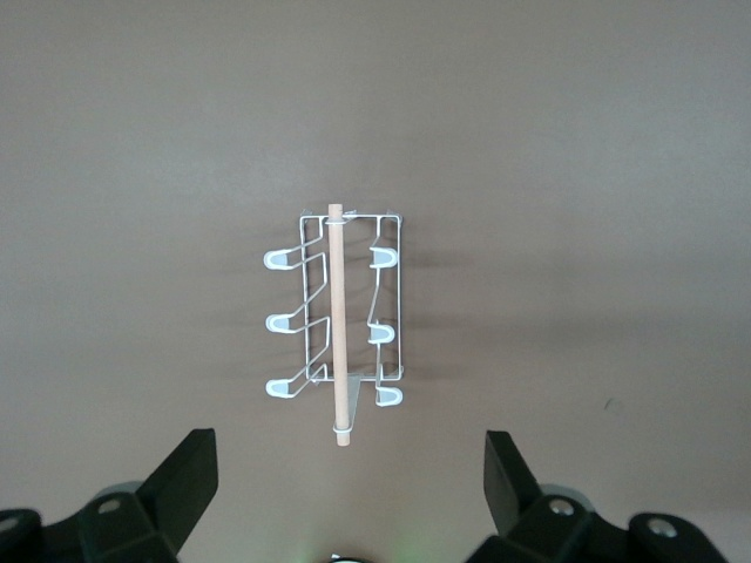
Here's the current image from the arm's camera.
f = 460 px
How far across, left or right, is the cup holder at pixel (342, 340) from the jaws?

Left 2.8 cm

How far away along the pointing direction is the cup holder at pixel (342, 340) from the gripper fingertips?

29.2 cm

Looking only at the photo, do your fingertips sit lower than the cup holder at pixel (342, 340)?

Yes

